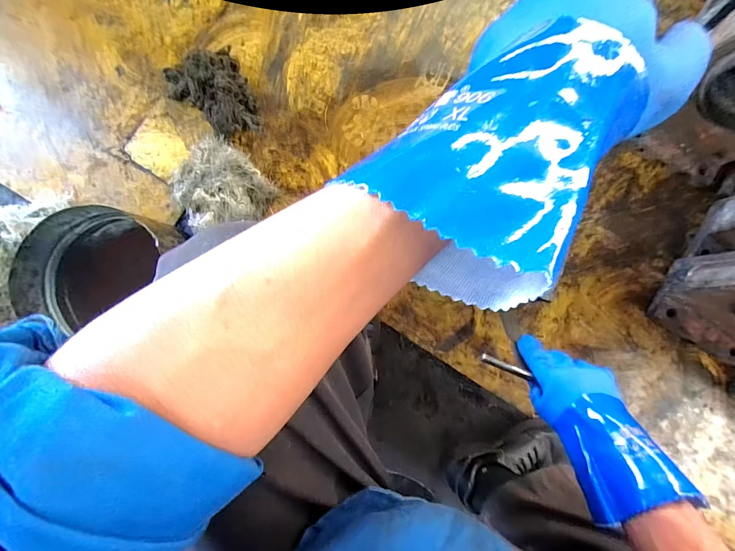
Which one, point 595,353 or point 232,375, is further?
point 595,353

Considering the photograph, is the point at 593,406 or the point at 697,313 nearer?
the point at 593,406

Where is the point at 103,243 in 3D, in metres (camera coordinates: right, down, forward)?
(-0.506, -0.061, 0.644)

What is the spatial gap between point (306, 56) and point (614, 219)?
0.732m

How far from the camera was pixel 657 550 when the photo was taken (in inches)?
11.90

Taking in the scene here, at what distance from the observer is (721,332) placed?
26.33 inches

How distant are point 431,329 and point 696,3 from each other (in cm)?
89.7

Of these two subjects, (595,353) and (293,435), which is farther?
(595,353)

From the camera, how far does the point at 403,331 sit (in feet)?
2.224

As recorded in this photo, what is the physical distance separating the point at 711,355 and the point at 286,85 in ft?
3.404

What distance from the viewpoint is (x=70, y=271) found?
61.5 cm

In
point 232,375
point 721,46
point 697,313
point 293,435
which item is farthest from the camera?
point 697,313

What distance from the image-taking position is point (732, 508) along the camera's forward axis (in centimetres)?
68.3

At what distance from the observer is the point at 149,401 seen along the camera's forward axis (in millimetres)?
123

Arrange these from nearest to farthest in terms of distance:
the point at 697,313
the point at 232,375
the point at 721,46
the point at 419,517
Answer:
the point at 232,375
the point at 419,517
the point at 721,46
the point at 697,313

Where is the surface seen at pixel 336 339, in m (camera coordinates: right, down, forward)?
(-0.014, 0.029, 0.154)

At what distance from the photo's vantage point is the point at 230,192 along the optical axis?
0.621 metres

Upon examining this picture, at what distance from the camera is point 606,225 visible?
2.295ft

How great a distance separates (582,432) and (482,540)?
0.187 metres

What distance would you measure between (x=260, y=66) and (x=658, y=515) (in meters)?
0.917

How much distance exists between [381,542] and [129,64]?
938 millimetres

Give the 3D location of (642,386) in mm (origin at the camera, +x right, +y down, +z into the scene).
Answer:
(565, 228, 690)

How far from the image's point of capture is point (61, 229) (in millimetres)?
560
